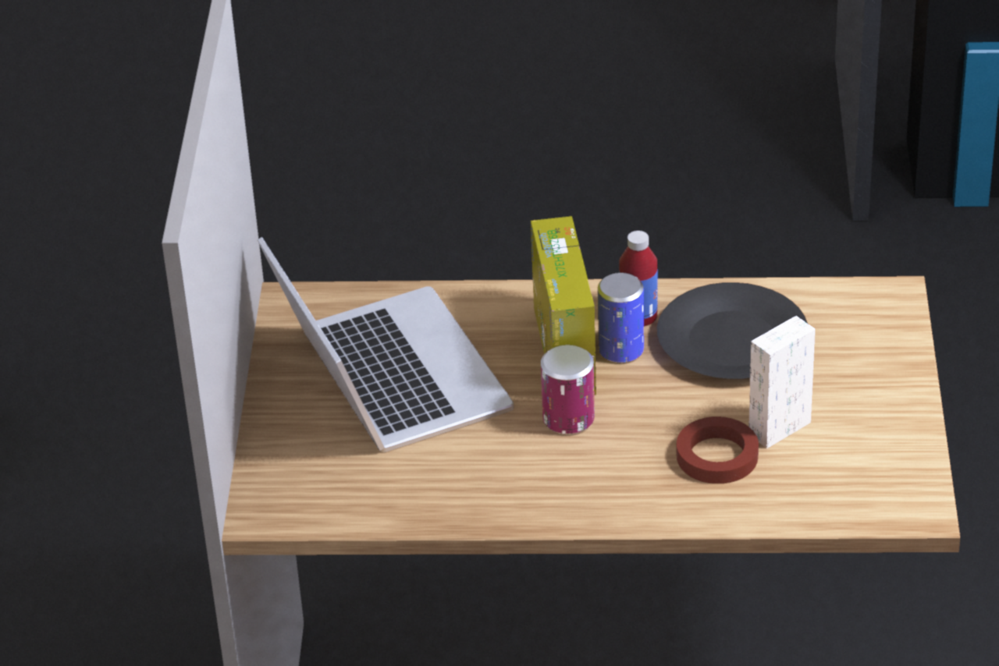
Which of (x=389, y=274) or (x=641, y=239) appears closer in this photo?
(x=641, y=239)

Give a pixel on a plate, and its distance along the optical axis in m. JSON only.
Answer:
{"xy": [721, 326], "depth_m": 4.077}

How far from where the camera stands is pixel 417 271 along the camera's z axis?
5427 millimetres

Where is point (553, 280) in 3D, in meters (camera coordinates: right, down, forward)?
(0.077, -0.075, 3.916)

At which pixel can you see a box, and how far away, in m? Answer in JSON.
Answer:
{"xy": [781, 380], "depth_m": 3.812}

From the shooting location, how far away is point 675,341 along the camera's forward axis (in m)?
4.041

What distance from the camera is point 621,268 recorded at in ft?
13.249

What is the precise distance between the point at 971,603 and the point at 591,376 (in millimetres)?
1122

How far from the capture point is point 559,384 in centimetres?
385.0

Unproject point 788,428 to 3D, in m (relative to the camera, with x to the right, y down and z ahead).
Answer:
(0.407, 0.134, 3.883)

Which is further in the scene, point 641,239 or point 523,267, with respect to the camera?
point 523,267

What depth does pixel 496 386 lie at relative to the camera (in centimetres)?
398.0

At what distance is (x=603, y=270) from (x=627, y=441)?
1535mm

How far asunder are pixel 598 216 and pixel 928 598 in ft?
3.996

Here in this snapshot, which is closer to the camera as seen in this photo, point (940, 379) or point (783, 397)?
point (783, 397)

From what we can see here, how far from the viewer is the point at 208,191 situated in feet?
12.082

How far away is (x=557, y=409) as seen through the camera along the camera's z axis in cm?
388.1

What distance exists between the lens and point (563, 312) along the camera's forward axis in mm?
3869

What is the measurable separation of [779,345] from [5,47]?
2.824 m
